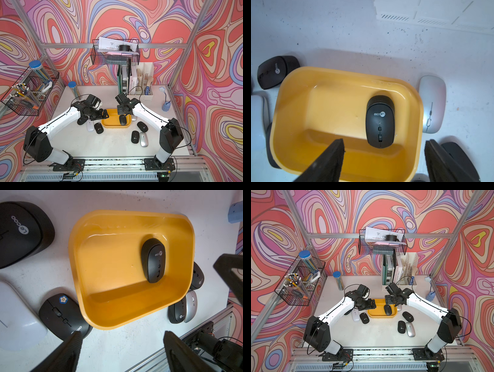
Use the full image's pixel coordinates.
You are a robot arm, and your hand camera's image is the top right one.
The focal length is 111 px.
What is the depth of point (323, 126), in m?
0.243
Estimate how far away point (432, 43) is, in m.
0.251
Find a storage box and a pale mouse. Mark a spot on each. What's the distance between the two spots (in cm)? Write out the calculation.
Storage box: at (319, 102), depth: about 24.7 cm
Pale mouse: at (432, 104), depth: about 21.8 cm
Offset in the image plane: about 24.0 cm
Depth offset = 24.7 - 21.8 = 2.9 cm
Total distance = sqrt(offset in the image plane^2 + depth offset^2) = sqrt(24.0^2 + 2.9^2) = 24.2 cm
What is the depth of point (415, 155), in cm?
17.5
